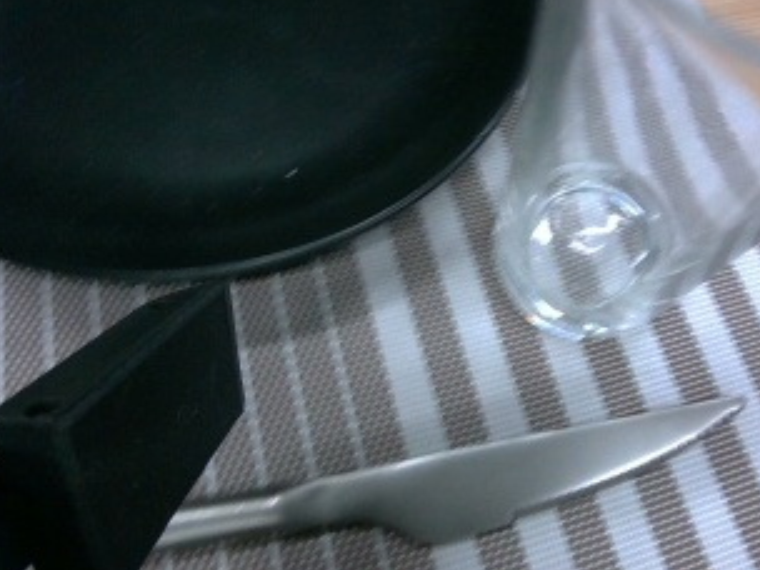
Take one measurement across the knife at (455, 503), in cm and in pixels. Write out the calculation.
Physical size ≈ 2.2 cm
Endpoints: (445, 453), (463, 539)
Size in the image = √((463 - 445)² + (539 - 453)²) = 88 px
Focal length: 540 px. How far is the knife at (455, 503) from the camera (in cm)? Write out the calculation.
Distance from the camera = focal length · physical size / size in the image = 540 · 2.2 / 88 = 13.5 cm
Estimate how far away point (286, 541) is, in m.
0.14
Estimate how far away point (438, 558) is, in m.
0.14
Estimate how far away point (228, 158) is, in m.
0.17
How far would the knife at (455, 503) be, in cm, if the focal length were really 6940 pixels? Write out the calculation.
Distance from the camera = focal length · physical size / size in the image = 6940 · 2.2 / 88 = 173.5 cm
